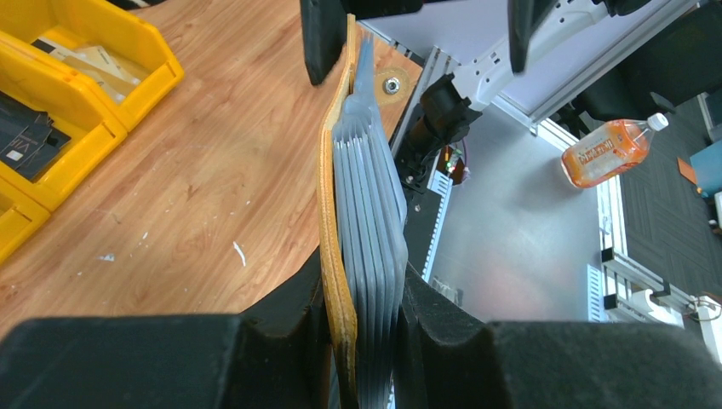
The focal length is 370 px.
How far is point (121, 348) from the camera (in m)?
0.033
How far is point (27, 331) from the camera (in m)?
0.034
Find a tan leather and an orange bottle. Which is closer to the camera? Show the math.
Tan leather: at (337, 294), depth ≈ 8.2 cm
Orange bottle: at (610, 151), depth ≈ 74.8 cm
Compare the depths: 8.2 < 74.8
Answer: tan leather
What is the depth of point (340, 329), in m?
0.083
